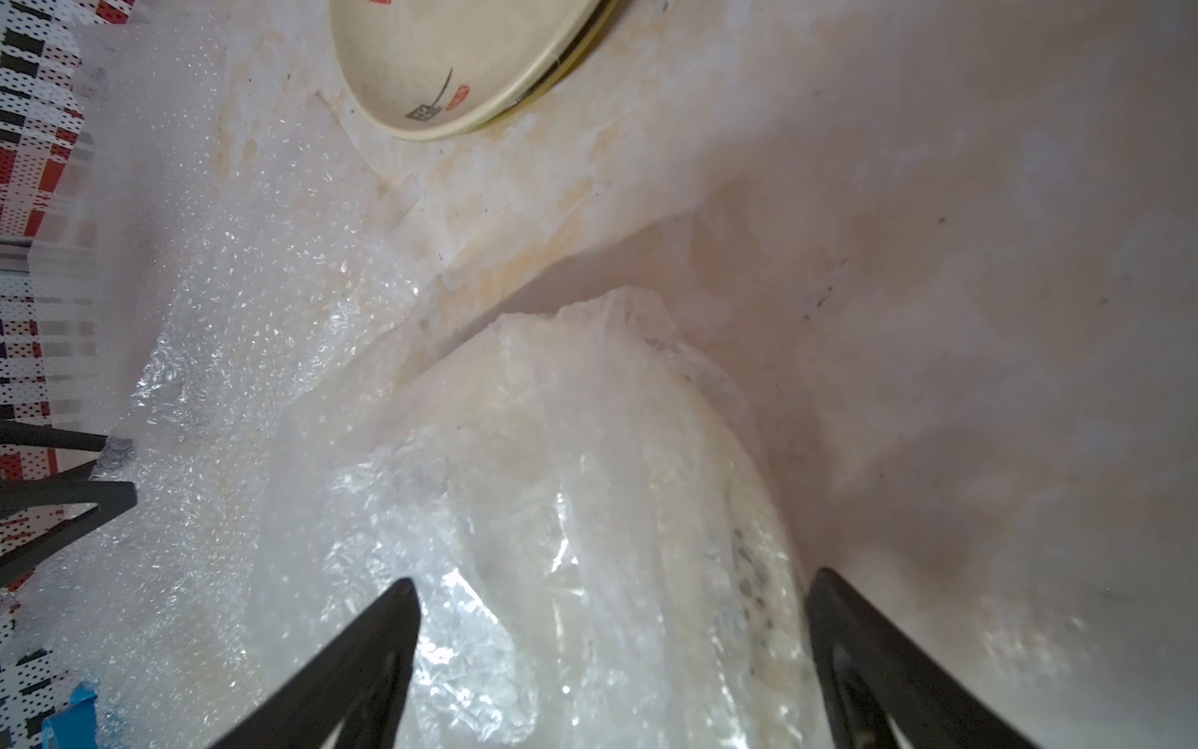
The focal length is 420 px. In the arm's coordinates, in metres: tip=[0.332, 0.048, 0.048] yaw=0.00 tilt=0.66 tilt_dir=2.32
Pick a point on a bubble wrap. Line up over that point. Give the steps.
Bubble wrap: pixel (289, 287)
Going straight down, the gripper lands at: (665, 543)
Offset right in the image ≈ -0.221 m
Offset up in the image ≈ 0.093 m
Image right, in the arm's axes = (cos(yaw), sin(yaw)) = (cos(0.00), sin(0.00)) = (1.000, 0.000)
Image up, in the arm's axes = (-sin(yaw), cos(yaw)) = (0.000, 1.000)
Move = offset right * image right + offset up * image up = -0.221 * (1.000, 0.000) + 0.093 * (0.000, 1.000) = (-0.221, 0.093) m
Goal = tip + move = (0.332, 0.048) + (-0.221, 0.093) = (0.111, 0.141) m
Distance to move = sqrt((-0.221)^2 + 0.093^2) = 0.240 m
Lined up to begin with (within 0.02 m)? 0.240 >= 0.02, so no
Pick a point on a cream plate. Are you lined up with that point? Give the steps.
Cream plate: pixel (438, 60)
Going straight down, the gripper lands at: (665, 543)
Offset right in the image ≈ -0.087 m
Offset up in the image ≈ 0.161 m
Image right, in the arm's axes = (cos(yaw), sin(yaw)) = (cos(0.00), sin(0.00)) = (1.000, 0.000)
Image up, in the arm's axes = (-sin(yaw), cos(yaw)) = (0.000, 1.000)
Move = offset right * image right + offset up * image up = -0.087 * (1.000, 0.000) + 0.161 * (0.000, 1.000) = (-0.087, 0.161) m
Goal = tip + move = (0.332, 0.048) + (-0.087, 0.161) = (0.245, 0.209) m
Distance to move = sqrt((-0.087)^2 + 0.161^2) = 0.183 m
Lined up (within 0.02 m)? 0.183 >= 0.02, so no
